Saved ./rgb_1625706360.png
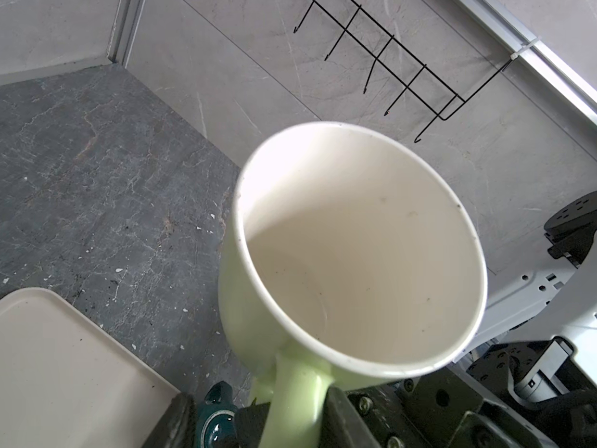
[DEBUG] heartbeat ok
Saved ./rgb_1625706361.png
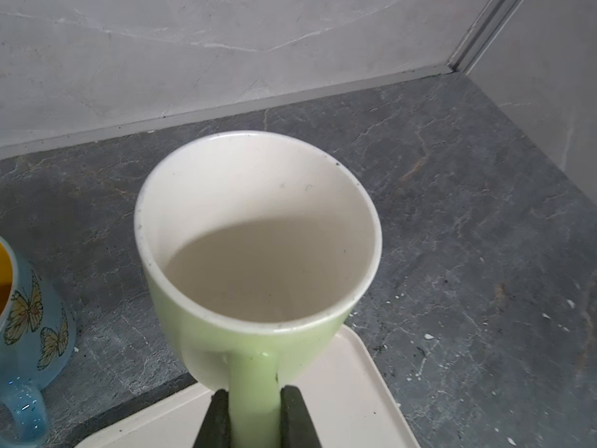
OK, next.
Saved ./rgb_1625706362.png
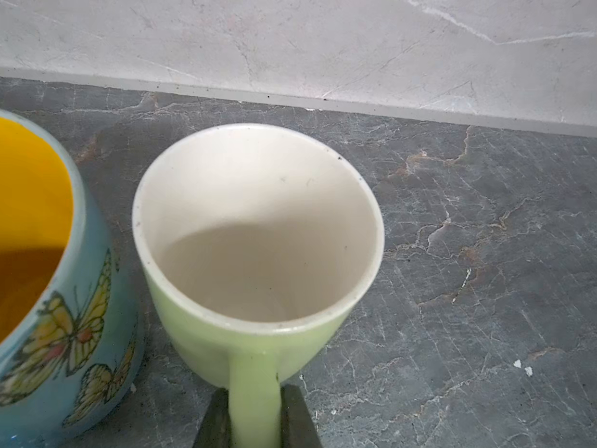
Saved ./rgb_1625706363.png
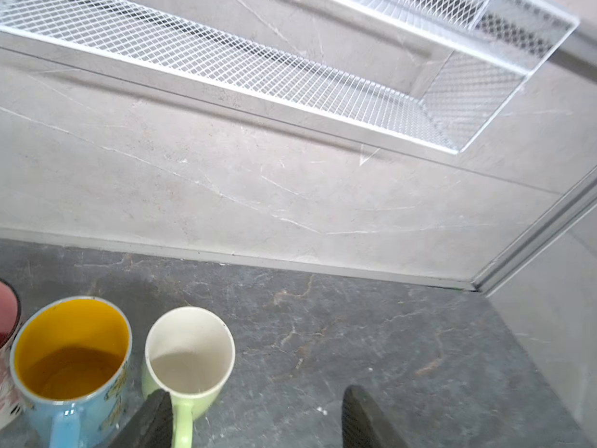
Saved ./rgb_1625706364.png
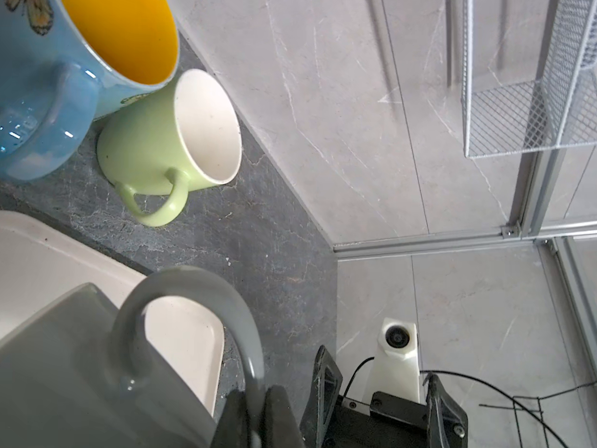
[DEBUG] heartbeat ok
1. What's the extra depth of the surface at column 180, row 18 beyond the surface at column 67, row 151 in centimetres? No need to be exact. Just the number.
26
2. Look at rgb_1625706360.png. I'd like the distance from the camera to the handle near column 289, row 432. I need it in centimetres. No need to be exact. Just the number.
8
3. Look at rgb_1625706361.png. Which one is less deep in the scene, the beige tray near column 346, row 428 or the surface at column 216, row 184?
surface at column 216, row 184
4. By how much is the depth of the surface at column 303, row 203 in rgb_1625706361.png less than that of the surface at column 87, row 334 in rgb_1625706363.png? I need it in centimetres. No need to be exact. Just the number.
14
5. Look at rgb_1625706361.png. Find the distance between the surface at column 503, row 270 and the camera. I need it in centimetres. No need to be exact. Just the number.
43
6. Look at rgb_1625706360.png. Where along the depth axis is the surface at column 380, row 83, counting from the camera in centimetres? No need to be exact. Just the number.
65
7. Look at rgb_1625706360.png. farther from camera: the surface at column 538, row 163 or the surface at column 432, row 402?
surface at column 538, row 163
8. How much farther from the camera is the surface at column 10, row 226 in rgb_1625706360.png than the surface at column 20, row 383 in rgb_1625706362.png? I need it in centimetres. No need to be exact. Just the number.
29
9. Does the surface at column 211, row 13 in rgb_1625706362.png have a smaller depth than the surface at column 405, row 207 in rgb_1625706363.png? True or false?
true
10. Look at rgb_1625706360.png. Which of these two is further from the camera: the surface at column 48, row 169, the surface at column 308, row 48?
surface at column 308, row 48
